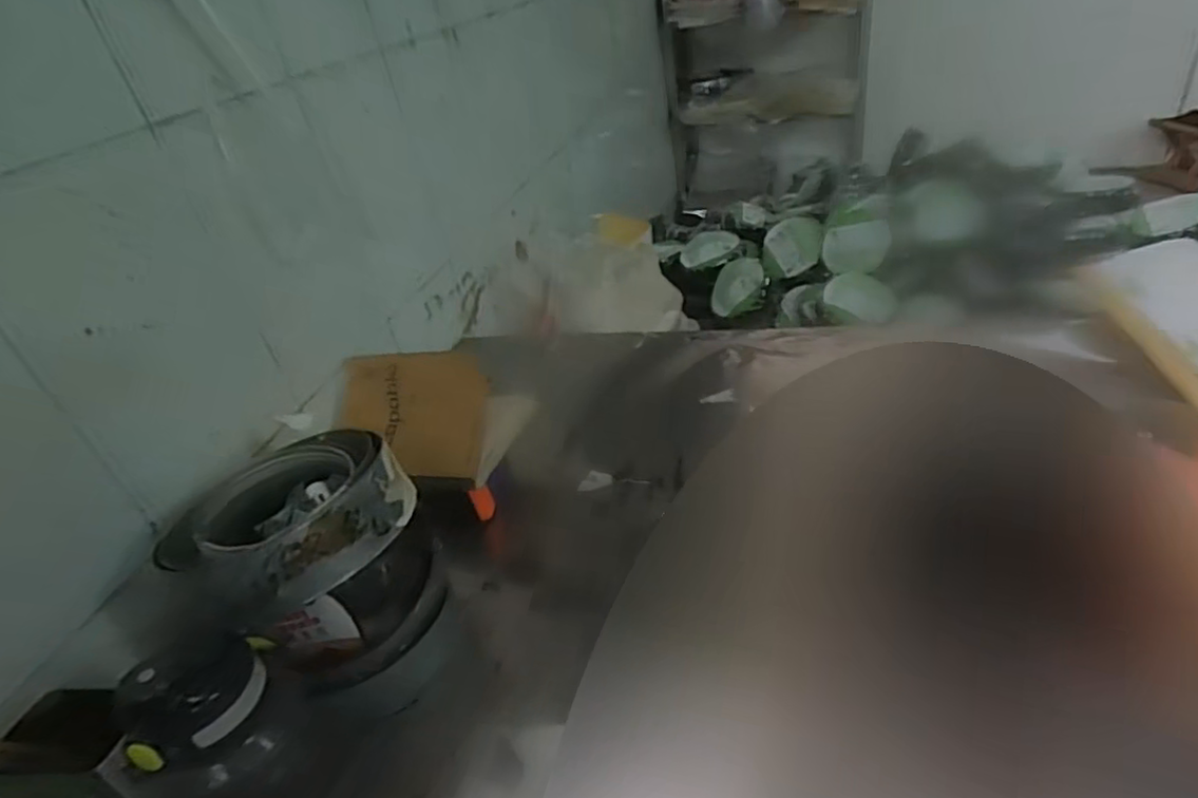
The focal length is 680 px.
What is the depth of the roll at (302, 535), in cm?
55.6
